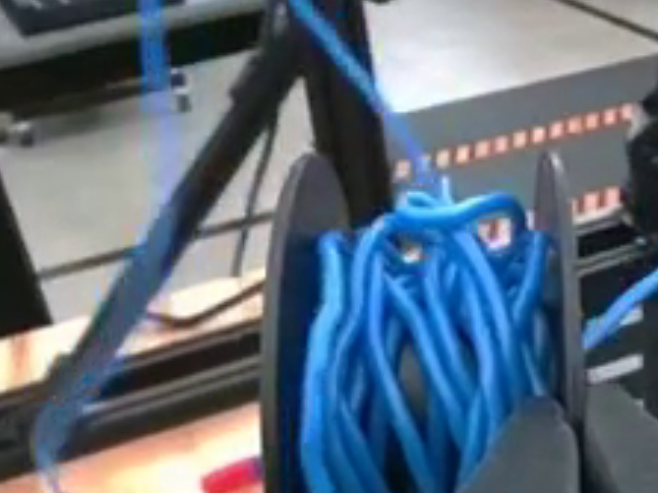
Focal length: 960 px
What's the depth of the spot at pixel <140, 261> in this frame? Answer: Somewhere near 59.5 centimeters.
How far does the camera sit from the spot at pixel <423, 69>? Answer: It's roughly 353.7 centimeters from the lens.
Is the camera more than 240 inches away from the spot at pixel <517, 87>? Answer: No
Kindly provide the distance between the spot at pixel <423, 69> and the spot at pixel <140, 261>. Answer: Roughly 305.1 centimeters.
